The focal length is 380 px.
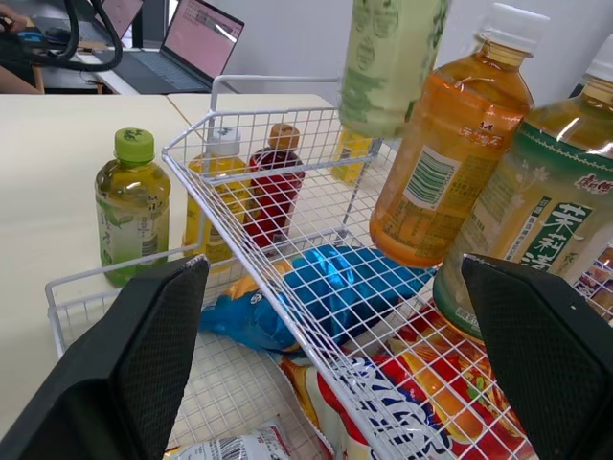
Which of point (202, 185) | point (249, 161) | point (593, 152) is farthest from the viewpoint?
point (249, 161)

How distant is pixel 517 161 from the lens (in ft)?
0.566

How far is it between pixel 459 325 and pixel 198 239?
9.84 inches

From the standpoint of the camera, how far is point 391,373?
25.9 centimetres

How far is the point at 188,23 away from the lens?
47.83 inches

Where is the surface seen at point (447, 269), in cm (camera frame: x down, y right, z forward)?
(2.3, 8.3, 22.4)

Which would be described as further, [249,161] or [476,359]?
[249,161]

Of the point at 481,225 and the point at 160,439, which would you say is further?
the point at 481,225

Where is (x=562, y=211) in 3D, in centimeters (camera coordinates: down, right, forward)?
(-0.9, 11.2, 16.4)

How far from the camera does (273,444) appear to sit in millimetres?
250

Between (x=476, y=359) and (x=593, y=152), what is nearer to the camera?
(x=593, y=152)

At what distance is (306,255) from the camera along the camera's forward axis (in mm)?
300

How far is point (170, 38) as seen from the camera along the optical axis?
1.255 meters

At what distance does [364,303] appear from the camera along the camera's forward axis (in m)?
0.308

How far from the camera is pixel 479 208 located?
0.201 metres

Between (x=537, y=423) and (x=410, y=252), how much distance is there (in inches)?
7.00

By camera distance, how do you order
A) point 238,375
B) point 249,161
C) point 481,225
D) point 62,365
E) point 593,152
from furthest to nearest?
point 249,161 > point 238,375 > point 481,225 > point 593,152 > point 62,365

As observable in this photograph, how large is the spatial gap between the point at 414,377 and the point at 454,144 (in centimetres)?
15.1

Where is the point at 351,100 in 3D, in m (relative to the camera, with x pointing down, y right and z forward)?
(-0.098, 0.031, 0.276)

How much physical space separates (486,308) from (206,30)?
1.315 meters

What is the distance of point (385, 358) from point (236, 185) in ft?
0.647

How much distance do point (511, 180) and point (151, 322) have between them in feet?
0.560

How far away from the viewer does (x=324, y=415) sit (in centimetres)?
26.1
